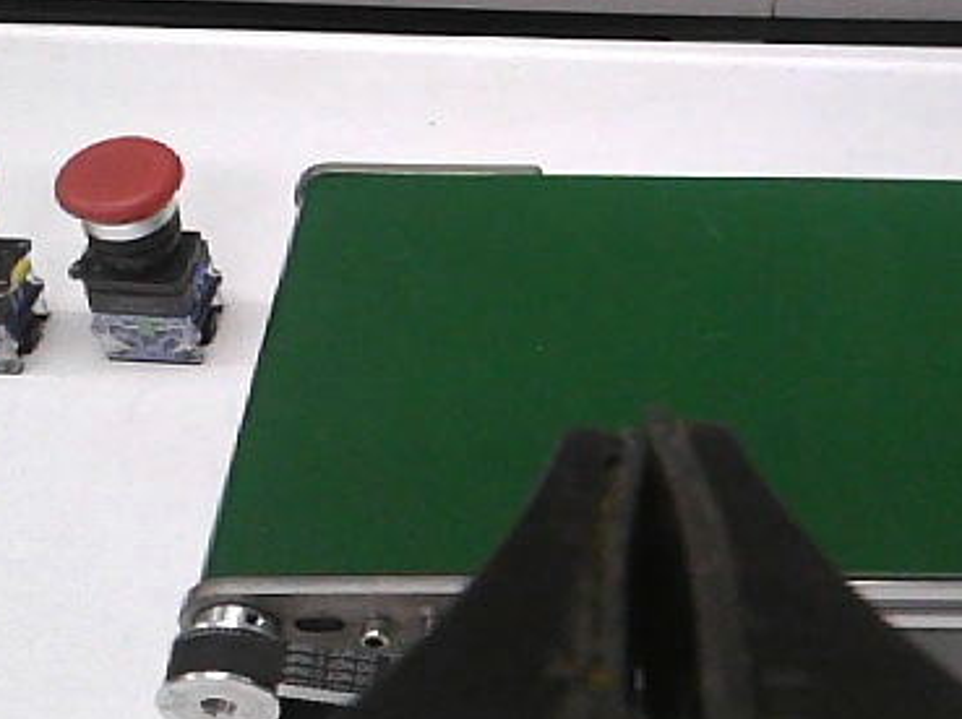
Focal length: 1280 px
- the red button how wide
Report lengths in millimetres. Just the number.
= 37
- What's the depth to the red button? Report lengths in millimetres. Just the number.
= 403
